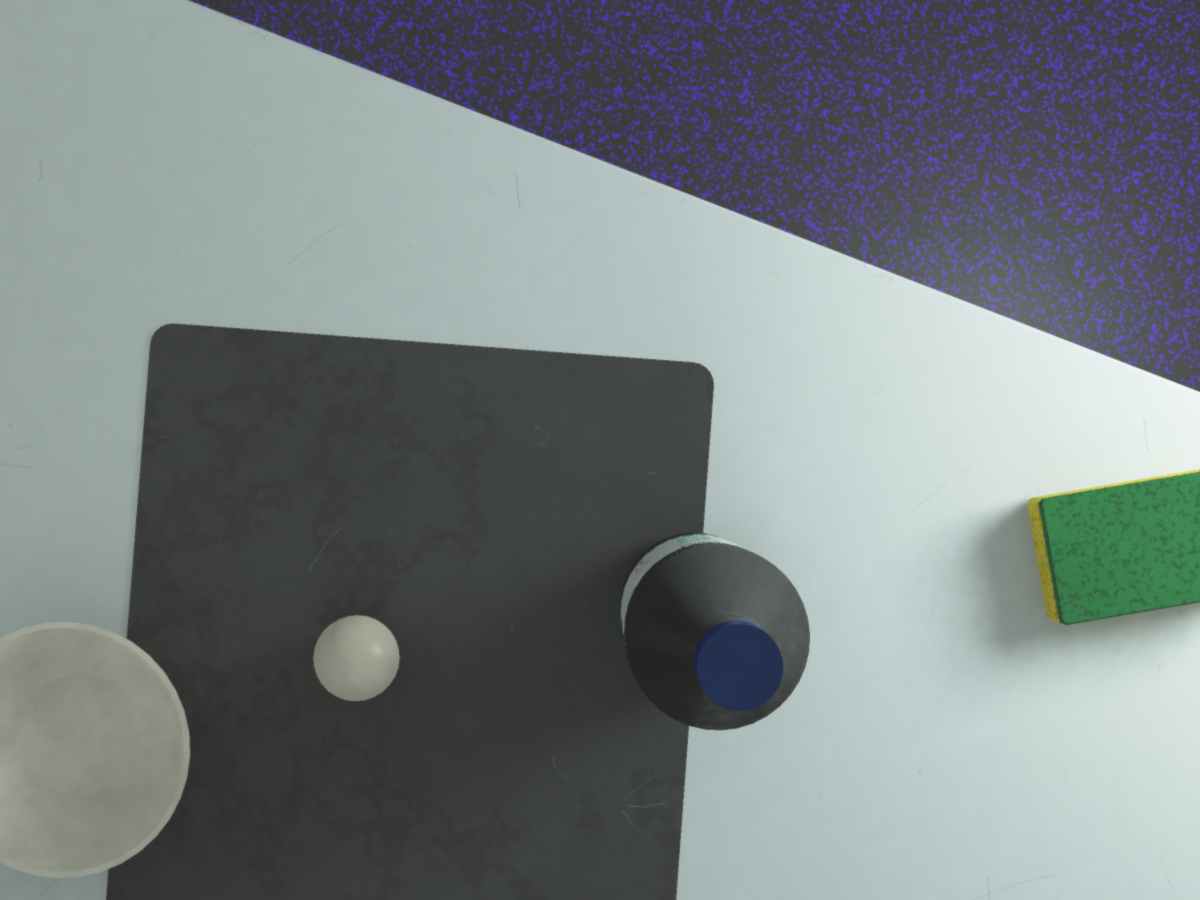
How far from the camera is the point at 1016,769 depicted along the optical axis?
2.984 ft

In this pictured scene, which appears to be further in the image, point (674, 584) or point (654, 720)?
point (654, 720)

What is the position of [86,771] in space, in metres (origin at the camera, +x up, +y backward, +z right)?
(-0.165, -0.905, -0.264)

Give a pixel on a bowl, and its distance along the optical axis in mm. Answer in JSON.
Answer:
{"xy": [84, 749], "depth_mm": 905}

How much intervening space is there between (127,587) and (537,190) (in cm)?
29.5

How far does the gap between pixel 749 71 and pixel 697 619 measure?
1097 mm

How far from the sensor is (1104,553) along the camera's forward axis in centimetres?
88.1

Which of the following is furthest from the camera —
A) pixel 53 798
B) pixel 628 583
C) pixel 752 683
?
pixel 53 798

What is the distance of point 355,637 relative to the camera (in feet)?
2.858

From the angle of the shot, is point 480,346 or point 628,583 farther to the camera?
point 480,346

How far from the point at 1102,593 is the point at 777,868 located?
0.217 meters

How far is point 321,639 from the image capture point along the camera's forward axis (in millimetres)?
879

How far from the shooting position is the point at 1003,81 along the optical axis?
1.679 m

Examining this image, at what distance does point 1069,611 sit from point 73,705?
0.508 meters

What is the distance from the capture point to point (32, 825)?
89.3 centimetres

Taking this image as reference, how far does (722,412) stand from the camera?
35.94 inches

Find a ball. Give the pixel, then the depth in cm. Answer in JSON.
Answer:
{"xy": [356, 658], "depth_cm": 86.7}

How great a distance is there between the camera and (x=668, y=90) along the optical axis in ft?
5.508

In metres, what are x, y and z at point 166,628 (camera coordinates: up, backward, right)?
(-0.092, -0.910, -0.224)
